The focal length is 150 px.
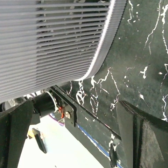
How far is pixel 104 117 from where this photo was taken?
0.284 metres

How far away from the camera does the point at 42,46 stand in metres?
0.157

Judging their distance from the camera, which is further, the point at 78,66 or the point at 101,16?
the point at 78,66

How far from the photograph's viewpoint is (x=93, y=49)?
0.205m

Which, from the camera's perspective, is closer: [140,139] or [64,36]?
[140,139]

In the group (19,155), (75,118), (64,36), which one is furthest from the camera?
(75,118)

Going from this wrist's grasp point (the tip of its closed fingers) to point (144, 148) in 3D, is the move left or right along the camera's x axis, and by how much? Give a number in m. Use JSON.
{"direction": "right", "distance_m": 0.044}

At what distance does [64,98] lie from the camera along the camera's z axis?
1.268 ft

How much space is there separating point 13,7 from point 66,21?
5.1 cm

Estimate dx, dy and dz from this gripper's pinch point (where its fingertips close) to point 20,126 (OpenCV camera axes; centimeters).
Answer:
(-3.9, 1.4, -3.3)

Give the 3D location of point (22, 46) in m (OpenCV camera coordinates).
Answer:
(-0.059, -0.036, 0.145)

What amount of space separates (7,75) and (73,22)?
0.289 ft

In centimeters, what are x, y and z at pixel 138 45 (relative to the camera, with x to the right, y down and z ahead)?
(6.4, -4.6, 18.1)

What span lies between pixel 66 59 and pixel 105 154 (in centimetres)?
23.5

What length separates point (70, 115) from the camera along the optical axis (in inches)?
15.27

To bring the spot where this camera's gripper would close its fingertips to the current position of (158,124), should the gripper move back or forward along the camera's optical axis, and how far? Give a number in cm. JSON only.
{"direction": "back", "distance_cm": 6.5}

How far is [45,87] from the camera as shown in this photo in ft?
0.697

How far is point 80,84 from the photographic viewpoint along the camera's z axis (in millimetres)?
310

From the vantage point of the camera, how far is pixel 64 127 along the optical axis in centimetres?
46.3

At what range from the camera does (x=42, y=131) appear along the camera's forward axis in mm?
715

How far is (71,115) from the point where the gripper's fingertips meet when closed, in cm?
24.4

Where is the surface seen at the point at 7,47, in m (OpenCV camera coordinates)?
(-0.069, -0.034, 0.137)

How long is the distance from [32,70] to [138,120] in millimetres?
126

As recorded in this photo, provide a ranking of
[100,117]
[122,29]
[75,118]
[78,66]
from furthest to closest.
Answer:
[75,118] → [100,117] → [78,66] → [122,29]

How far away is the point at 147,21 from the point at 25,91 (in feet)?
0.541

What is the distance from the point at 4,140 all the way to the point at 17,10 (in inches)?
3.90

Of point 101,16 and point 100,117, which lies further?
point 100,117
